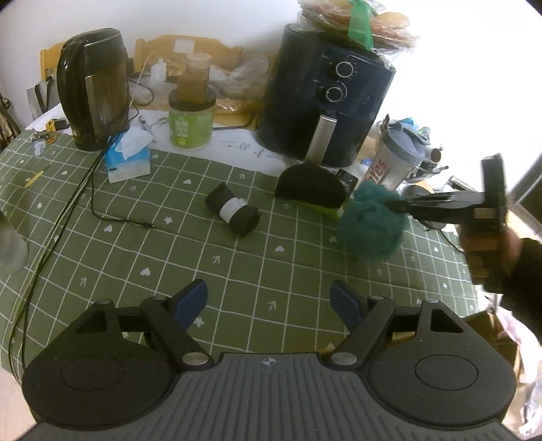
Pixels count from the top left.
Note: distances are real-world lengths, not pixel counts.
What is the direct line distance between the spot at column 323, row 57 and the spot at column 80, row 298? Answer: 54 centimetres
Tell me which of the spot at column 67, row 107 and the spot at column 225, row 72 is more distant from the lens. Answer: the spot at column 225, row 72
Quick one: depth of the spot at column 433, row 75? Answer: 58 centimetres
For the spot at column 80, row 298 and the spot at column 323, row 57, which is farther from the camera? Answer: the spot at column 323, row 57
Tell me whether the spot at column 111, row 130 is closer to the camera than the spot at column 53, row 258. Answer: no
